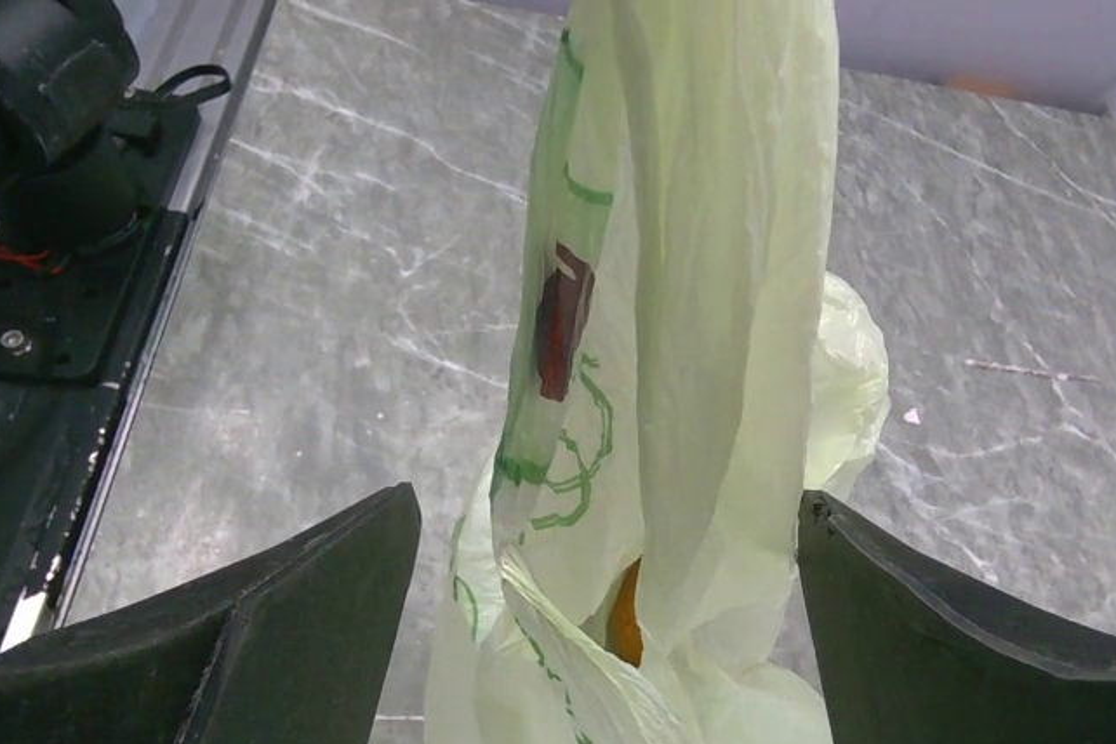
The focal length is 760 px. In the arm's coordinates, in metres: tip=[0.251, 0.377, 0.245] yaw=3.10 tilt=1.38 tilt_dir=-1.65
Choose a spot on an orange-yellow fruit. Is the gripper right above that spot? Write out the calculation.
Orange-yellow fruit: at (624, 612)
Where the gripper would land: (595, 522)
Gap right in the picture ≈ 0.011 m
Gap up in the picture ≈ -0.013 m
Picture right, in the arm's axes = (cos(yaw), sin(yaw)) = (cos(3.10), sin(3.10)) = (-0.999, 0.042)
Picture up, in the arm's axes = (-sin(yaw), cos(yaw)) = (-0.042, -0.999)
Move = gap right * picture right + gap up * picture up = 0.011 * (-0.999, 0.042) + (-0.013) * (-0.042, -0.999) = (-0.010, 0.013) m
New position = tip + move = (0.251, 0.377) + (-0.010, 0.013) = (0.241, 0.390) m
Length of the move = sqrt((-0.010)^2 + 0.013^2) = 0.016 m
Lined up (within 0.02 m)? 0.016 < 0.02, so yes
